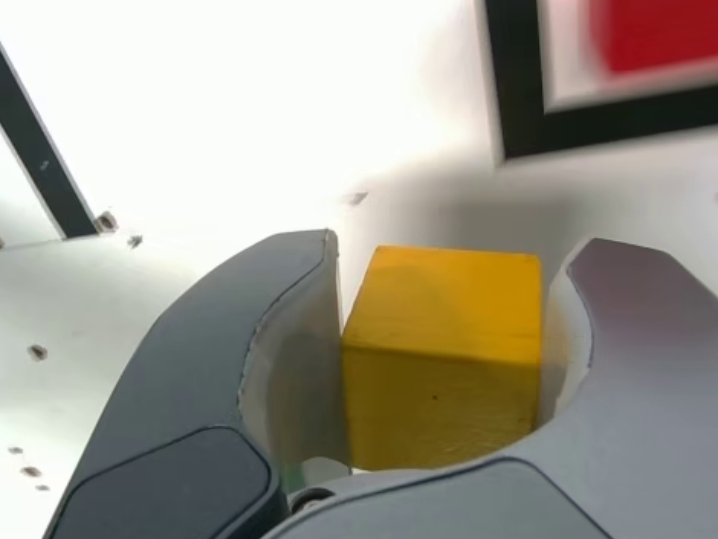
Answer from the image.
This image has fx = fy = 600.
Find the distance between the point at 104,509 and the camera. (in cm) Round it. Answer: roughly 7 cm
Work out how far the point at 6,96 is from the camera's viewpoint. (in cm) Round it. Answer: roughly 23 cm
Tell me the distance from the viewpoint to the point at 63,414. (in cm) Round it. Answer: roughly 33 cm
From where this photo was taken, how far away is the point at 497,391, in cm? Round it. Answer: roughly 11 cm
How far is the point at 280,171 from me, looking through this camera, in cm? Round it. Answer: roughly 23 cm
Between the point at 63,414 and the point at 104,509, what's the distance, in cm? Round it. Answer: roughly 31 cm
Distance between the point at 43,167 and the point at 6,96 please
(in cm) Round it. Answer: roughly 3 cm
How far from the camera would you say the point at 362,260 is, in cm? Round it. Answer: roughly 24 cm
